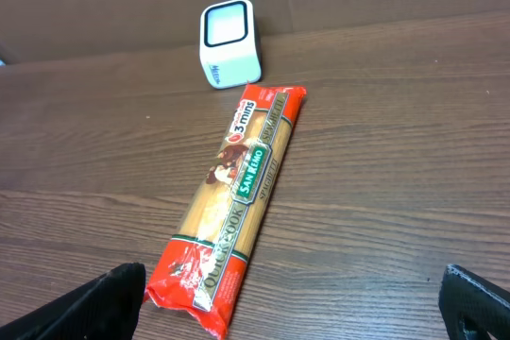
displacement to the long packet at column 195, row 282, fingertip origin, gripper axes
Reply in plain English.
Measured from the fingertips in the gripper frame, the long packet lies 8.3 centimeters to the left, 12.8 centimeters down and 12.6 centimeters forward.
